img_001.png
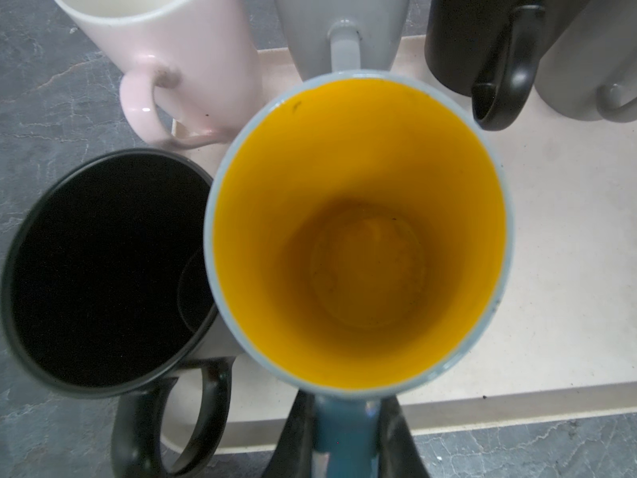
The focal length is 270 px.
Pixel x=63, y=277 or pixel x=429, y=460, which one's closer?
That's pixel x=63, y=277.
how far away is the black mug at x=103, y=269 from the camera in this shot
Around 0.129m.
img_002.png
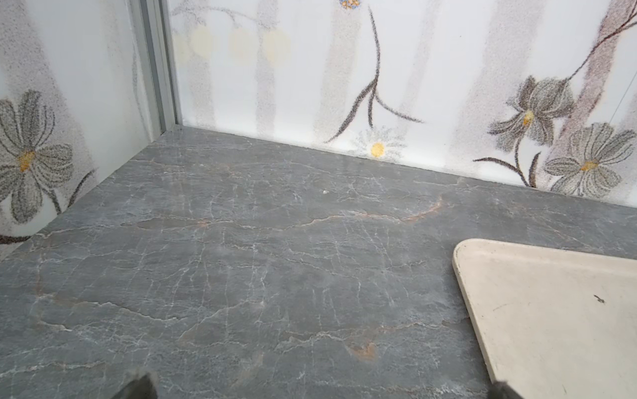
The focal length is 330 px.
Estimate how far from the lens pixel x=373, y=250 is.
Roughly 0.297m.
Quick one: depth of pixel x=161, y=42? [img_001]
Looks like 0.125m.
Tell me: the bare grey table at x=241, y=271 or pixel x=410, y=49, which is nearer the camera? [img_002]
Closer: the bare grey table at x=241, y=271
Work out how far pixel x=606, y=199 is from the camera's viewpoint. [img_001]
I'd estimate 0.165m.
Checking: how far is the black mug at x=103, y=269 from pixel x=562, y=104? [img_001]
Roughly 0.300m.
